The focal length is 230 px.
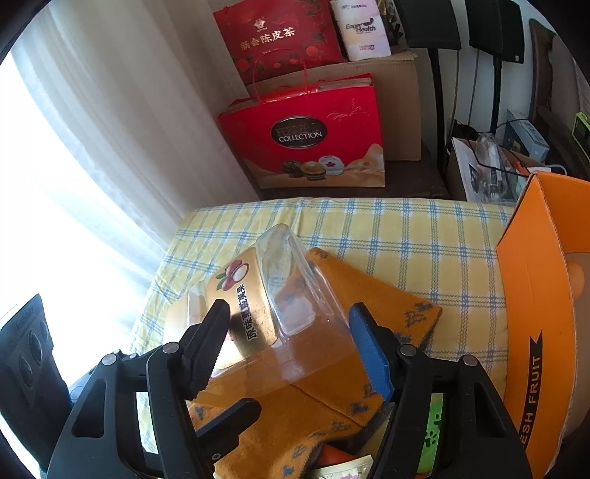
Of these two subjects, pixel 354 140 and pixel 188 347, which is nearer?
pixel 188 347

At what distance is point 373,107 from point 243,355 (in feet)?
1.299

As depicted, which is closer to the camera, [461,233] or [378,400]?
[378,400]

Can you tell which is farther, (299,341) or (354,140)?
(354,140)

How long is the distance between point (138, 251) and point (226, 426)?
34.2 cm

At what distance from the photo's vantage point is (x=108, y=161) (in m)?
0.210

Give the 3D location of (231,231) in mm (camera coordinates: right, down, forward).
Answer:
(-71, -17, 273)

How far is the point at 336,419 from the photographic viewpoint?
0.120 metres

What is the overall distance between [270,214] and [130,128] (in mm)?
259

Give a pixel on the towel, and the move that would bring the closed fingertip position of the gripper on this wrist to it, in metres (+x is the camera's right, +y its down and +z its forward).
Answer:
[369,295], offset (0.054, -0.002, 0.019)

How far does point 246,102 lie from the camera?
1.326 ft

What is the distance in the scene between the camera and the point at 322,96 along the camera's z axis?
32.7 cm

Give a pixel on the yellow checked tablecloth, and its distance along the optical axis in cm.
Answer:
(406,228), 19.5 cm

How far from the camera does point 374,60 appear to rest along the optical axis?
30.8 cm

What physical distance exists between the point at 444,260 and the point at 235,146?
470 millimetres

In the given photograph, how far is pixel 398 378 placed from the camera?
61mm

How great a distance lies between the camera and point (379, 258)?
18.9 centimetres

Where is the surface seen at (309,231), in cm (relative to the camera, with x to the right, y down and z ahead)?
(2.1, -1.4, 23.1)

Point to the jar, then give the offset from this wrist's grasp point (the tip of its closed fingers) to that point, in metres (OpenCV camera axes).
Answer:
(280, 295), offset (-0.005, -0.012, -0.021)

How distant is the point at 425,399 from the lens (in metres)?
0.047

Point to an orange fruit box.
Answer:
[546,295]
